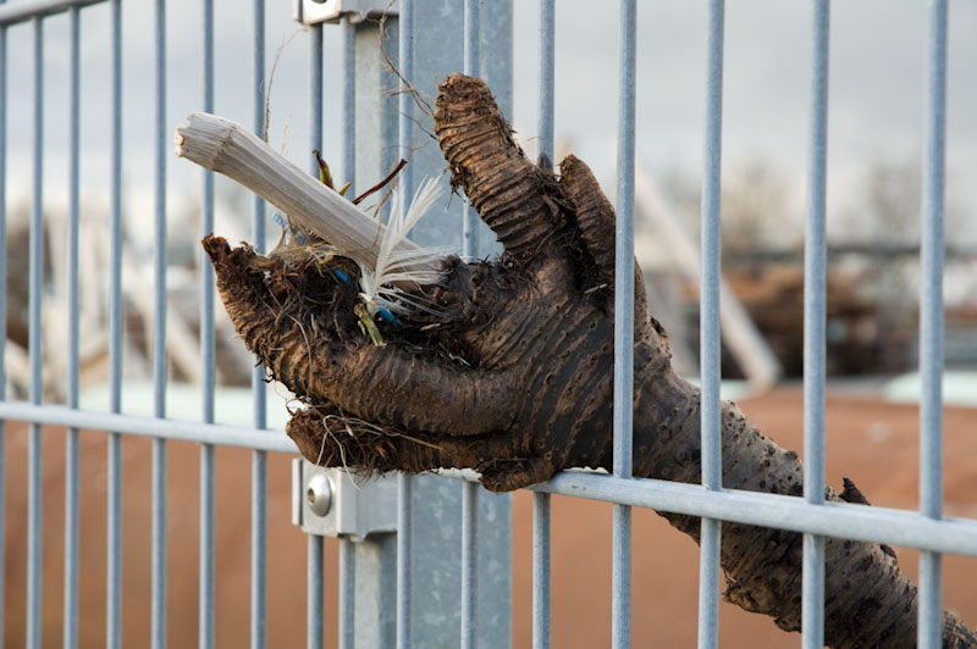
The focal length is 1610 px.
How much distance separates the camera from the point at (623,375)?
Answer:
68.7 cm
Taking depth into account, what's the distance between the white wood splinter at pixel (283,186) and the point at (623,375)?
Answer:
16.4 cm
What is the distance between the camera and the white wood splinter?
Answer:
65.3 cm
What's the distance between the point at (279,354) and the point at (928,279)?
Answer:
26.3 cm
Estimate how far from the lens the point at (928,279) is.
Answer:
59.8 cm
Guess how far the point at (279,354) is from the lens.
Answer:
67.4 cm
How far away does the point at (336,293) sit from the point where this was shot?
Answer:
68.2 cm
